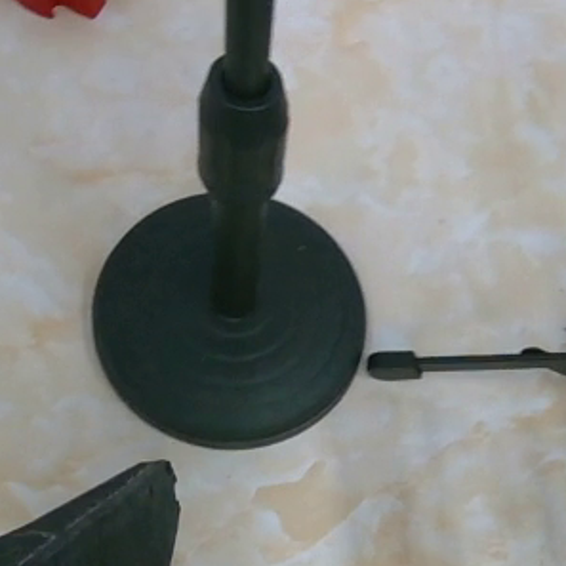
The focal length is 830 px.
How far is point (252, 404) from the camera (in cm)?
32.0
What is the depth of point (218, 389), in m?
0.318
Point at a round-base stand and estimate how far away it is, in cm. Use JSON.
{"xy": [227, 382], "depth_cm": 31.9}
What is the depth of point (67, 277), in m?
0.335
